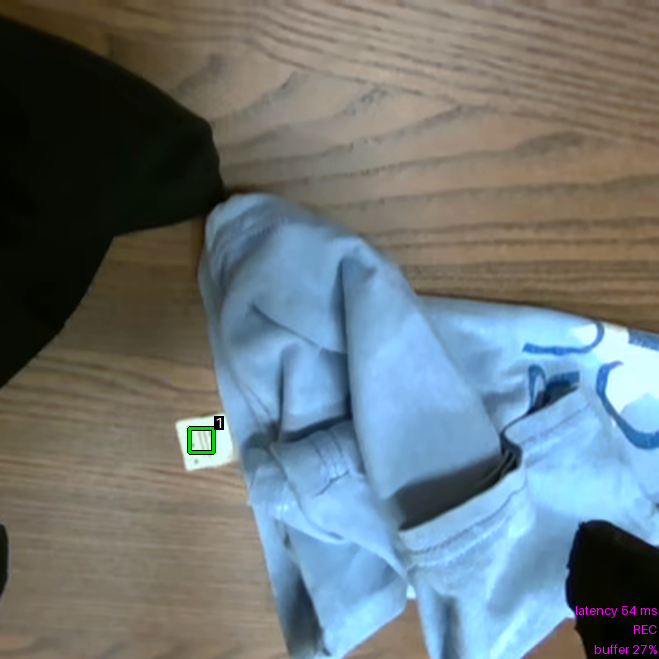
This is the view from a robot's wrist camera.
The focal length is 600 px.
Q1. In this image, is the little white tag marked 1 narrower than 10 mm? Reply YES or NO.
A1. NO

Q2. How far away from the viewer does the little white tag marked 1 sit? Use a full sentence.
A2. The range from the camera to the little white tag marked 1 is 270 mm.

